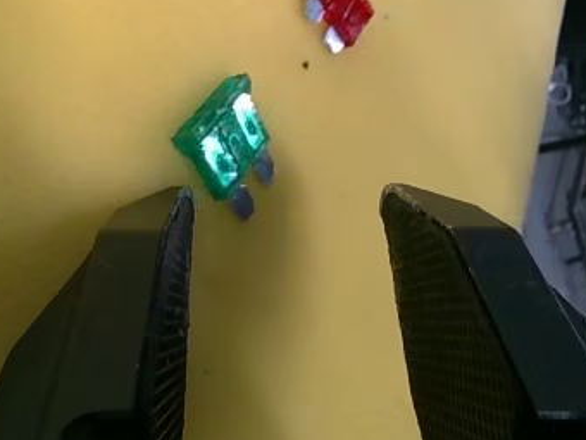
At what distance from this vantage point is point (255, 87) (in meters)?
0.121

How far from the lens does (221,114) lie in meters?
0.107

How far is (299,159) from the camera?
0.129 meters

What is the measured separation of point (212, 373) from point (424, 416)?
30 millimetres

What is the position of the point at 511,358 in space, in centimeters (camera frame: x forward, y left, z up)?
(6.5, -2.0, -1.2)

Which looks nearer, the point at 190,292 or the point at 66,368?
the point at 66,368

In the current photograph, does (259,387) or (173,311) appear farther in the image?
(259,387)

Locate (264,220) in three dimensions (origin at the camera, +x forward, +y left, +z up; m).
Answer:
(0.117, 0.005, 0.000)

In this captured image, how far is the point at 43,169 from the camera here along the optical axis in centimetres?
8.4

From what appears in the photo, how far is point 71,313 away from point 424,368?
0.144 feet

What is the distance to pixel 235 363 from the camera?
105 mm

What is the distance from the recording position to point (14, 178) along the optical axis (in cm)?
8.1

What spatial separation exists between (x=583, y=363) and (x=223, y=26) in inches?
3.12

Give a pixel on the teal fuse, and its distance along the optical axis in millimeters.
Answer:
[221, 137], 106 millimeters

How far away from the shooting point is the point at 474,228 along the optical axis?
0.079m

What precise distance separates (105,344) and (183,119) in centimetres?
5.1

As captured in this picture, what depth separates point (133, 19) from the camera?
0.099m

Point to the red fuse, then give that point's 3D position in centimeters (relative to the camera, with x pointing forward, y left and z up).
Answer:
[336, 0], at (14.3, -0.9, 4.7)

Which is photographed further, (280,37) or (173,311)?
(280,37)
